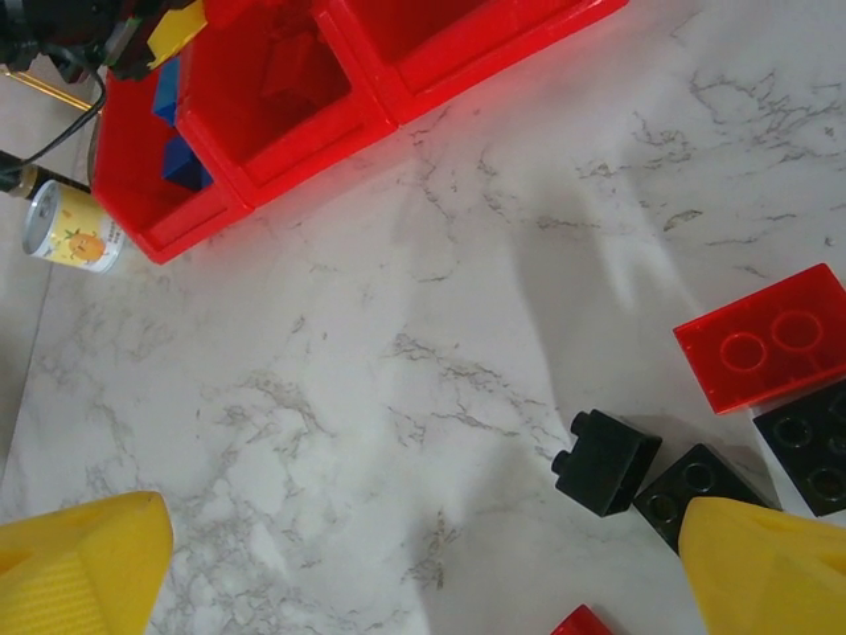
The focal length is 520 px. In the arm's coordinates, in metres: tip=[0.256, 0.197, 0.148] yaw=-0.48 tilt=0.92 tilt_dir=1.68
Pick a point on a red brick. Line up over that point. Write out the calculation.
Red brick: pixel (767, 355)
Going straight down, the gripper lands at: (609, 503)
Gap right in the image ~ 0.052 m
Gap up in the image ~ 0.046 m
Image right, in the arm's axes = (cos(yaw), sin(yaw)) = (cos(-0.48), sin(-0.48)) = (0.887, -0.462)
Image up, in the arm's axes = (-sin(yaw), cos(yaw)) = (0.462, 0.887)
Move = gap right * image right + gap up * image up = 0.052 * (0.887, -0.462) + 0.046 * (0.462, 0.887) = (0.067, 0.017) m
Target = tip + move = (0.256, 0.197) + (0.067, 0.017) = (0.323, 0.214) m
Length of the move = sqrt(0.067**2 + 0.017**2) = 0.069 m
Already lined up (within 0.02 m)? 0.069 >= 0.02, so no
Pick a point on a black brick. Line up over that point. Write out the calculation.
Black brick: pixel (607, 461)
Going straight down, the gripper lands at: (609, 503)
Gap right in the image ~ 0.001 m
Gap up in the image ~ 0.014 m
Image right, in the arm's axes = (cos(yaw), sin(yaw)) = (cos(-0.48), sin(-0.48)) = (0.887, -0.462)
Image up, in the arm's axes = (-sin(yaw), cos(yaw)) = (0.462, 0.887)
Move = gap right * image right + gap up * image up = 0.001 * (0.887, -0.462) + 0.014 * (0.462, 0.887) = (0.007, 0.012) m
Target = tip + move = (0.256, 0.197) + (0.007, 0.012) = (0.263, 0.209) m
Length of the move = sqrt(0.007**2 + 0.012**2) = 0.014 m
Already lined up (within 0.02 m)? 0.014 < 0.02, so yes
